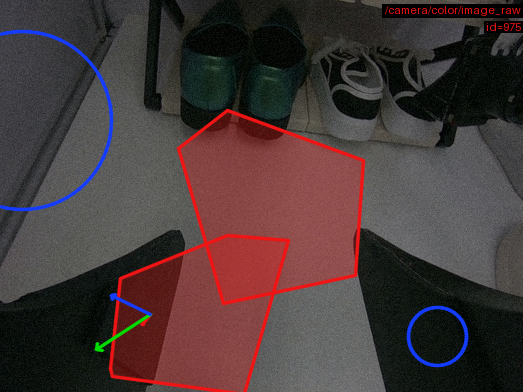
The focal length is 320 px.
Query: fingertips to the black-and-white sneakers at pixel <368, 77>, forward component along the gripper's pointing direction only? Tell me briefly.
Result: 36 cm from the fingertips.
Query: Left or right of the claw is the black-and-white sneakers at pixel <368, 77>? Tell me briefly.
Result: Right, no doubt.
